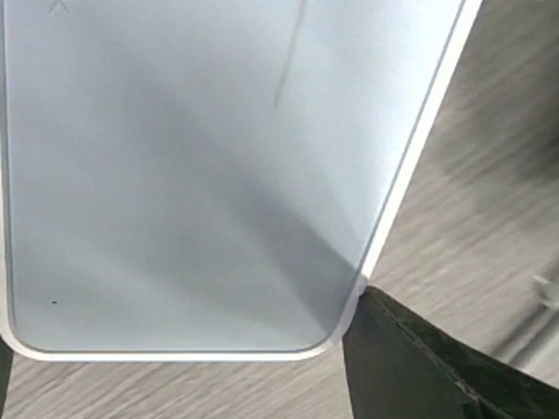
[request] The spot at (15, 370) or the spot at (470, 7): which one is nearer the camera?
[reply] The spot at (470, 7)
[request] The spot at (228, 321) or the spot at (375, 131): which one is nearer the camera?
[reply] The spot at (375, 131)
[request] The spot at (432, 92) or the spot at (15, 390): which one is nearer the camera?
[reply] The spot at (432, 92)
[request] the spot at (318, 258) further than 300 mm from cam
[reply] No
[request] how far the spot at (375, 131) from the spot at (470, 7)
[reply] ~23 mm
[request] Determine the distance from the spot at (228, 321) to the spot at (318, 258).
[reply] ~22 mm
